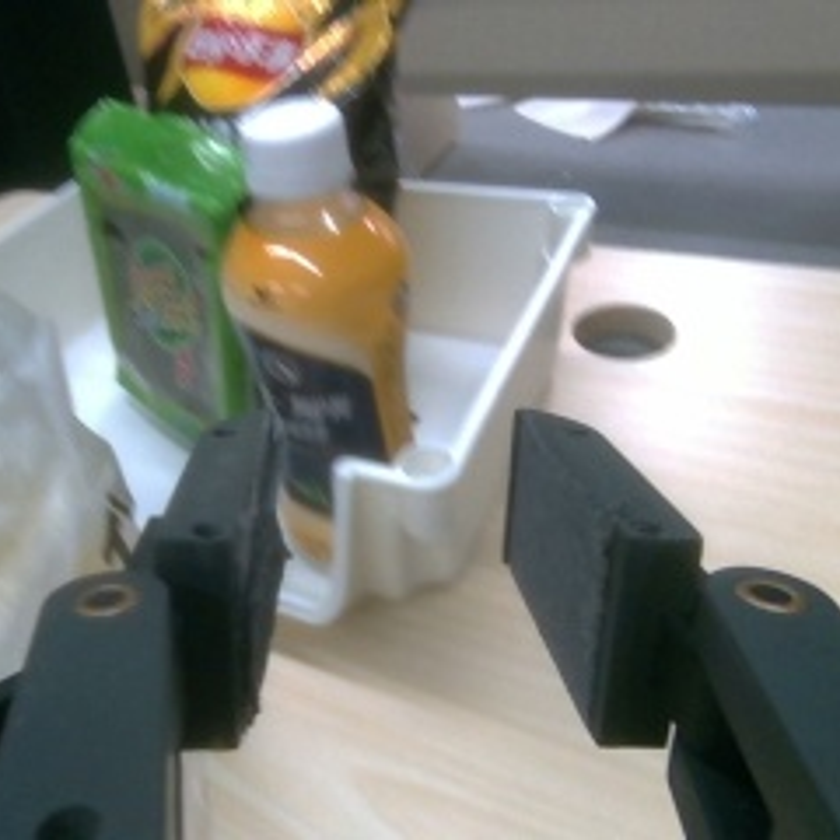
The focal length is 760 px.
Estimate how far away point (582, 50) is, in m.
1.414
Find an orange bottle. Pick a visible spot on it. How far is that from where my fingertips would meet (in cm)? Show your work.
Where the fingertips would meet: pixel (384, 465), depth: about 11.2 cm
Orange bottle: pixel (316, 250), depth: about 22.0 cm
Ahead = object depth - fingertip depth = 22.0 - 11.2 = 10.8 cm
Right of the fingertips: about -1.1 cm
Down from the fingertips: about -5.6 cm
Total distance = sqrt(ahead^2 + right^2 + down^2) = sqrt(10.8^2 + (-1.1)^2 + (-5.6)^2) = 12.2 cm
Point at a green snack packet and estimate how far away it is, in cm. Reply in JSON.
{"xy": [159, 173], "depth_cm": 29.4}
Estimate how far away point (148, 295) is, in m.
0.345
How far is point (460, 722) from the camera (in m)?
0.249
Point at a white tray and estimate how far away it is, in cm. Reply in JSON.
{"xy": [491, 236], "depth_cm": 36.5}
